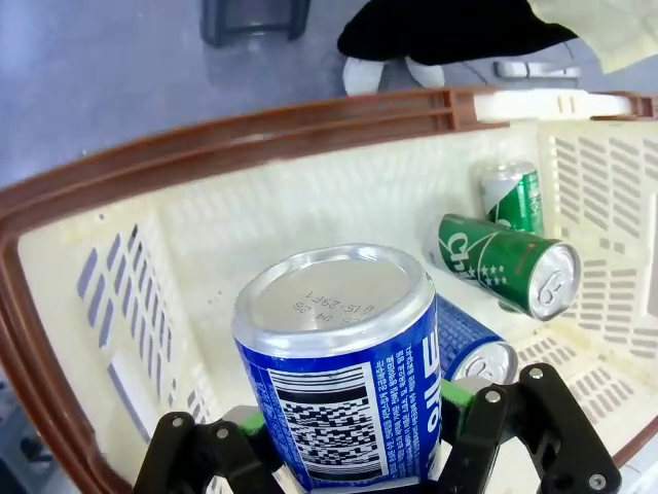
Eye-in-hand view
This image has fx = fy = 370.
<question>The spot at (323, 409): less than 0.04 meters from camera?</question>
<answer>Nope</answer>
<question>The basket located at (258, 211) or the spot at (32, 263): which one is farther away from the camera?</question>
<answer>basket located at (258, 211)</answer>
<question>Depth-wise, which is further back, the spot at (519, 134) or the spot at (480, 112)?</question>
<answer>spot at (519, 134)</answer>
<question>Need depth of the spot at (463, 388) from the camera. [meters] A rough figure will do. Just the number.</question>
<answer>0.12</answer>
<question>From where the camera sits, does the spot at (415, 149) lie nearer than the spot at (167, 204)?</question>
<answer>Nope</answer>
